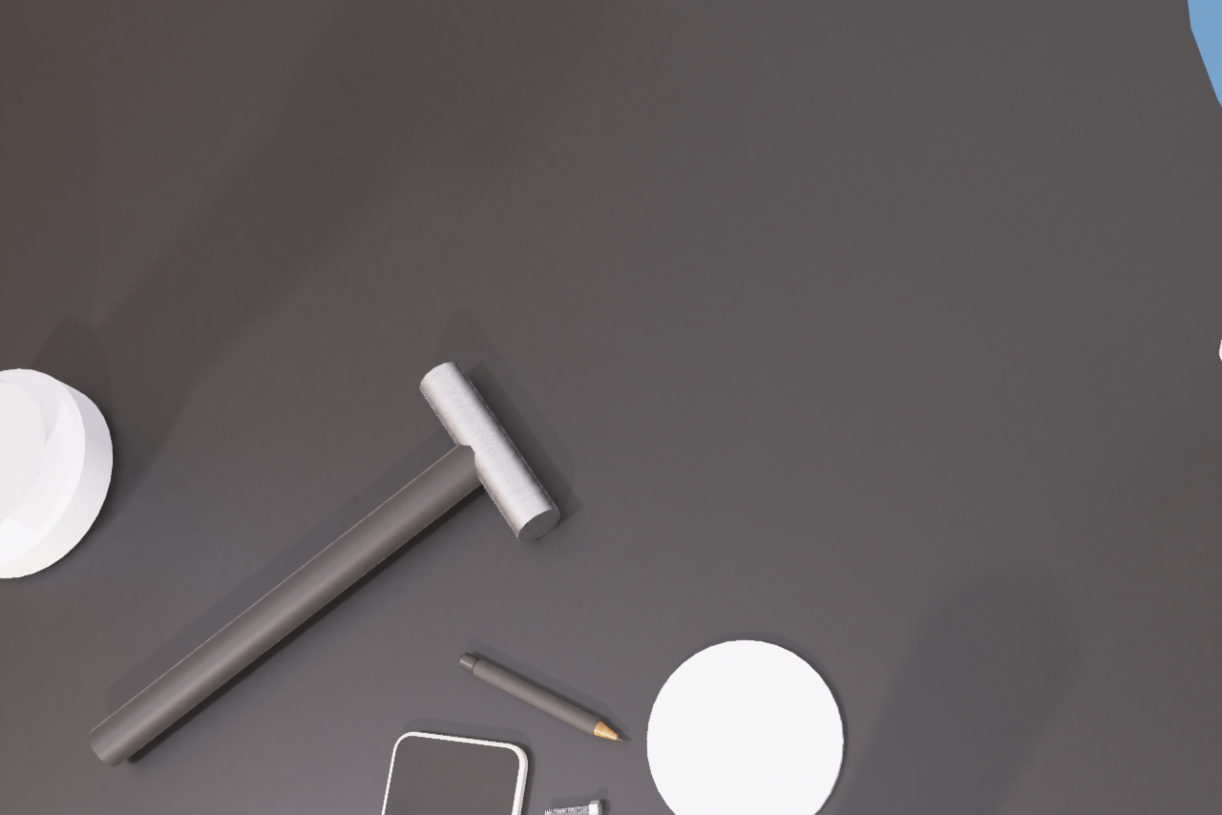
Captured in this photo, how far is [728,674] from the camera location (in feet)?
2.451

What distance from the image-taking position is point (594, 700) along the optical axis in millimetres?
769

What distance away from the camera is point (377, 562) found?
0.821 m

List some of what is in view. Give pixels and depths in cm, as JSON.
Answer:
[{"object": "coaster", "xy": [745, 734], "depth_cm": 73.5}]

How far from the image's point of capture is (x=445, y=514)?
83.0 cm

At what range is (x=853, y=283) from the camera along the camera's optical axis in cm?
79.8

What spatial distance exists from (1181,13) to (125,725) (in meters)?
0.691

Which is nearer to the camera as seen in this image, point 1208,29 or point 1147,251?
point 1208,29

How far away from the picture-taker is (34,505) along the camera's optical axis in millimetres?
877

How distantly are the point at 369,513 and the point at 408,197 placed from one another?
0.676ft

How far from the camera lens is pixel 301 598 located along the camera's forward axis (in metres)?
0.815

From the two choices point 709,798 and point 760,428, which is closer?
point 709,798

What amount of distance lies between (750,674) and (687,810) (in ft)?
0.242

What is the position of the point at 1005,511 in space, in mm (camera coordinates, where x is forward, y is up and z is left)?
(734, -51, -195)

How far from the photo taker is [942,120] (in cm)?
81.2

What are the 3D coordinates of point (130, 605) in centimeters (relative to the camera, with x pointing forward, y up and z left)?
(87.6, -11.7, 28.4)

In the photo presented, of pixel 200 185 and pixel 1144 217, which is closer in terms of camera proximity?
pixel 1144 217

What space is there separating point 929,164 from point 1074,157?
0.075m
